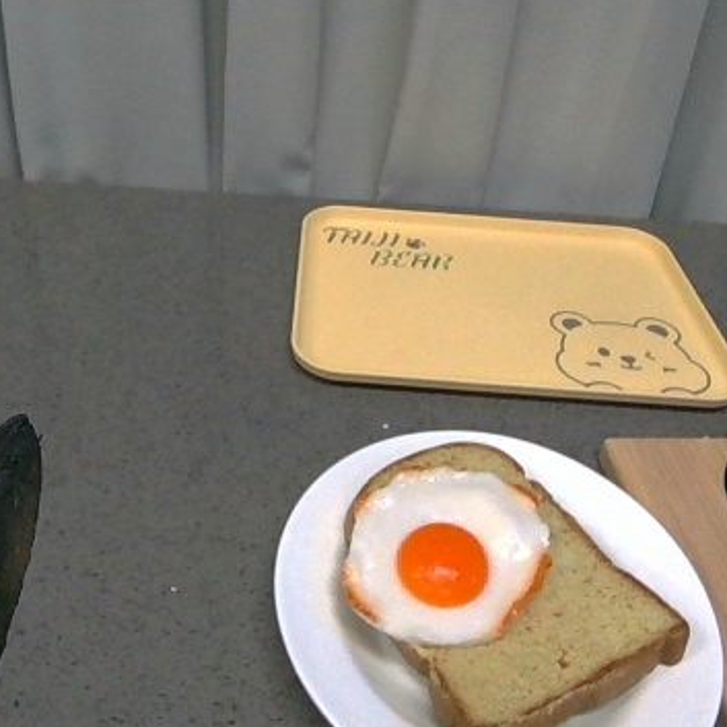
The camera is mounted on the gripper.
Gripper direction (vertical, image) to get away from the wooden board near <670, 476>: up.
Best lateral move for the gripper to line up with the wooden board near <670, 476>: right.
